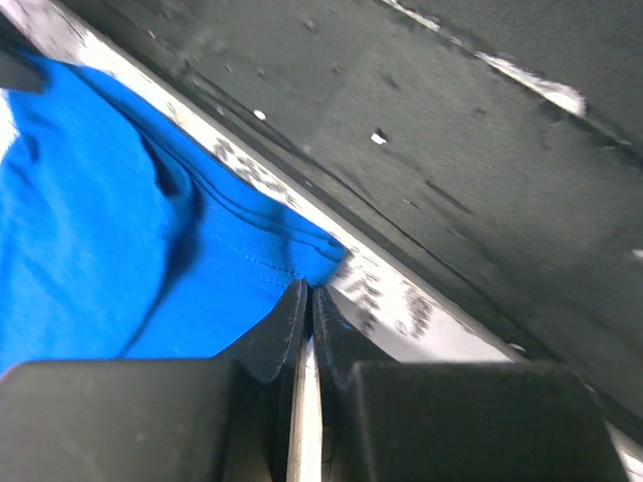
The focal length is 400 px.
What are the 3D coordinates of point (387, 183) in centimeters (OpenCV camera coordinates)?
(2.7, -2.2, 14.3)

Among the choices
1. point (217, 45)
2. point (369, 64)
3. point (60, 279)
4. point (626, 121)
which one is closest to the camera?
point (626, 121)

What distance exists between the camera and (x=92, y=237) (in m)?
0.193

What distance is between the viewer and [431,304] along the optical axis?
0.138 m

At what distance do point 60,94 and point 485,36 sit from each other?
19.0 cm

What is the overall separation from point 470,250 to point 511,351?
3.6 cm

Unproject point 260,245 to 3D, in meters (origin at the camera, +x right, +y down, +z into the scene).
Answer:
(-0.021, 0.000, 0.161)

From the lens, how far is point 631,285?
0.381ft

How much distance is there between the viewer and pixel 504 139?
4.98 inches

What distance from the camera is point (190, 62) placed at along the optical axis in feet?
0.569

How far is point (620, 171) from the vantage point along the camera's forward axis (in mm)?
115

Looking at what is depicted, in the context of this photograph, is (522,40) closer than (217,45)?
Yes

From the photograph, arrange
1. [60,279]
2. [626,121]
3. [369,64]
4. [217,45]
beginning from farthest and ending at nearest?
1. [60,279]
2. [217,45]
3. [369,64]
4. [626,121]

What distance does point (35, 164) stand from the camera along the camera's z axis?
20.6cm

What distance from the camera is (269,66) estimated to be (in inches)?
6.22

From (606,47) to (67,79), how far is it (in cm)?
21.8

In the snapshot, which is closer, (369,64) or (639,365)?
(639,365)

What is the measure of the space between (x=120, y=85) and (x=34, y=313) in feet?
0.429

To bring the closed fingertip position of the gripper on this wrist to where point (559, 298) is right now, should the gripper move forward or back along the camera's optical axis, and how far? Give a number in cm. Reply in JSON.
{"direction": "back", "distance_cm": 2.5}

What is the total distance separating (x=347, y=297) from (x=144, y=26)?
157mm

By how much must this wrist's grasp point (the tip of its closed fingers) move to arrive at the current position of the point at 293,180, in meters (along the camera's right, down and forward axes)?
(-0.006, -0.044, 0.008)

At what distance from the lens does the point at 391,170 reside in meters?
0.142

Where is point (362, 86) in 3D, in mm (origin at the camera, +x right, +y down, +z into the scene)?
(18, -58, 144)

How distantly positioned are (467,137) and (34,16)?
0.759 feet

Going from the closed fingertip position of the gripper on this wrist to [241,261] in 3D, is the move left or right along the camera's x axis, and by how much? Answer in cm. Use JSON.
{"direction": "left", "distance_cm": 2.9}

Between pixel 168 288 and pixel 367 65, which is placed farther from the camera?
pixel 168 288

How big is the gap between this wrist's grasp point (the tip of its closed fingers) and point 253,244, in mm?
32
